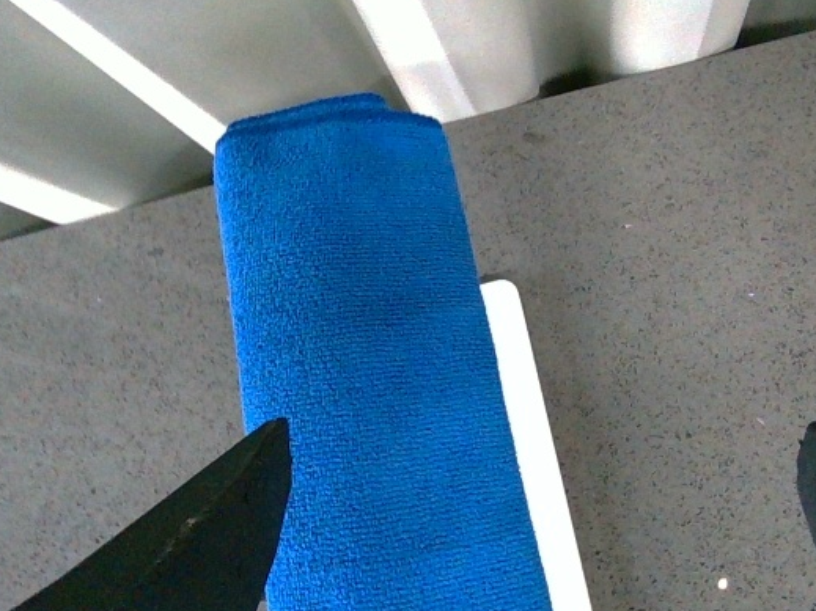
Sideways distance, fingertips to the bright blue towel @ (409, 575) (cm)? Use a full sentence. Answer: The TCP must translate sideways to align with the bright blue towel @ (409, 575), by 3.4 centimetres left.
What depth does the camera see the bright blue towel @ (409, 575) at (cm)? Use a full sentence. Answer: Measured from the camera, the bright blue towel @ (409, 575) is 22.2 centimetres away.
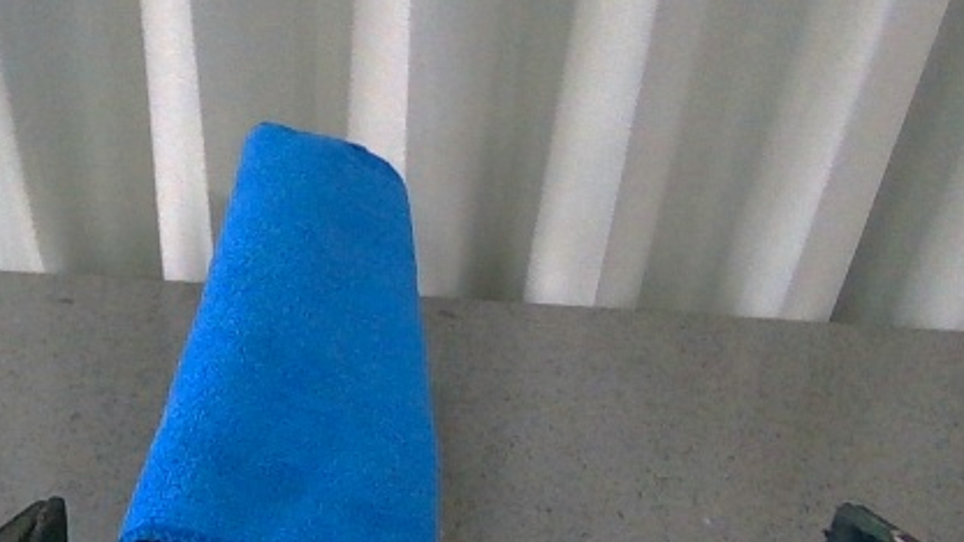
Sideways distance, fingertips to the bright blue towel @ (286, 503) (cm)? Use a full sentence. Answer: The TCP must translate sideways to align with the bright blue towel @ (286, 503), by 3.1 centimetres left.
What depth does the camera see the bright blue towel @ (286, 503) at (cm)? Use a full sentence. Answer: Measured from the camera, the bright blue towel @ (286, 503) is 30.8 centimetres away.
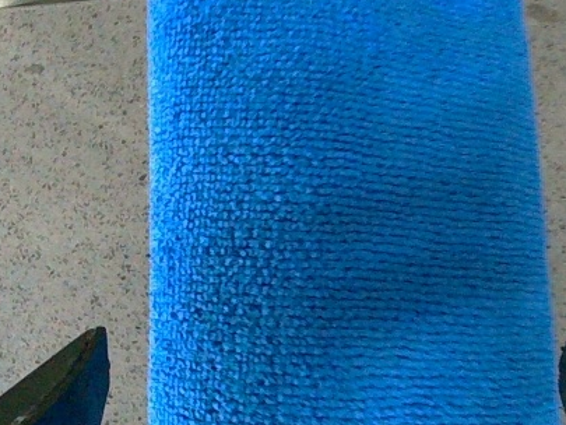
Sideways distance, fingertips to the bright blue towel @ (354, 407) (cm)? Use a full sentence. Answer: The TCP must translate sideways to align with the bright blue towel @ (354, 407), by 0.7 centimetres right.
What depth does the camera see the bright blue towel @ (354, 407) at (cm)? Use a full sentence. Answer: Measured from the camera, the bright blue towel @ (354, 407) is 11.3 centimetres away.
